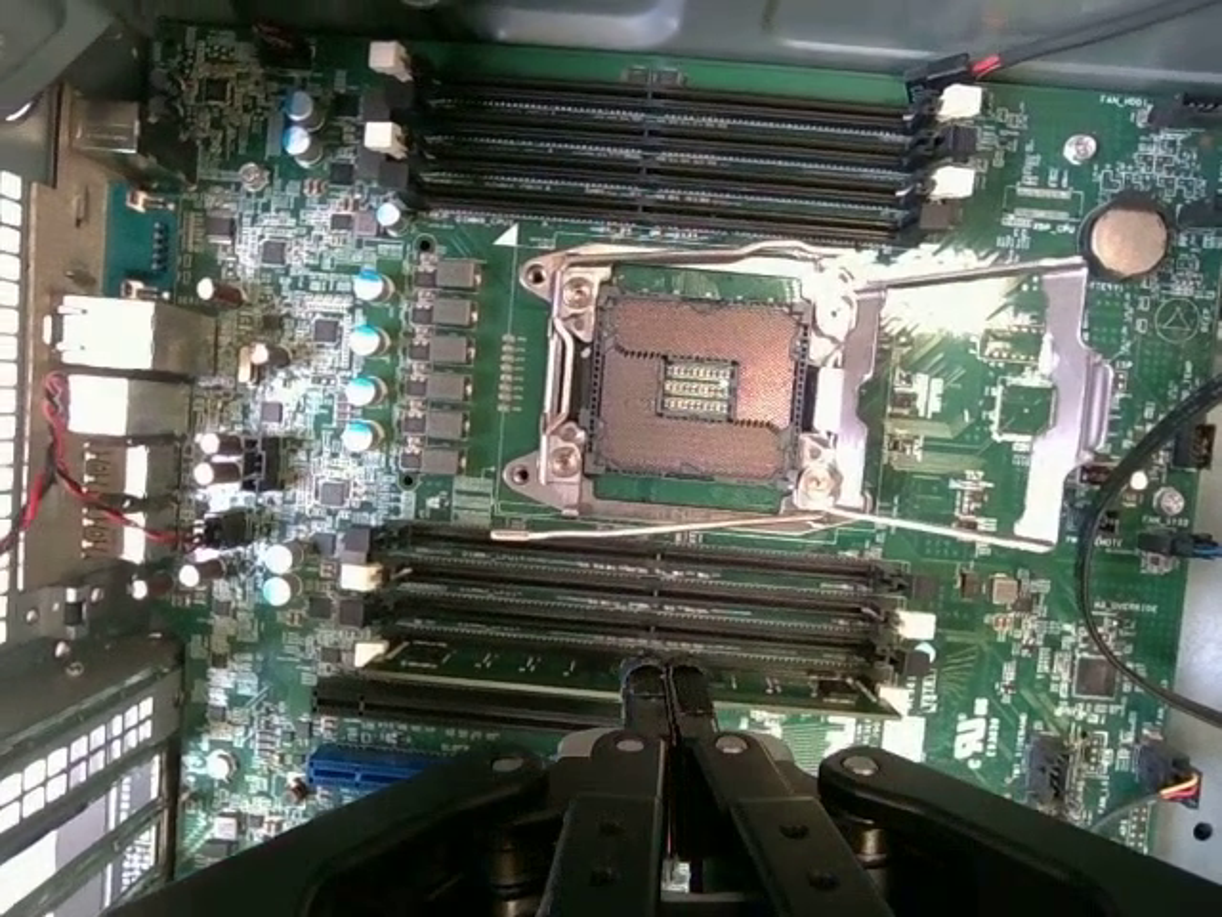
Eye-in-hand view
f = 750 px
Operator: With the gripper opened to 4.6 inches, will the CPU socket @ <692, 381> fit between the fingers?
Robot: yes
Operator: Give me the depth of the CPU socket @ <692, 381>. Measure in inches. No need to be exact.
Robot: Somewhere near 8 inches.
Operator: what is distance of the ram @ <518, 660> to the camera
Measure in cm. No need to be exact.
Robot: It's roughly 21 centimetres from the lens.
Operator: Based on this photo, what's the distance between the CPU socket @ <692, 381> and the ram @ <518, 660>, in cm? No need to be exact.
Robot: roughly 9 centimetres
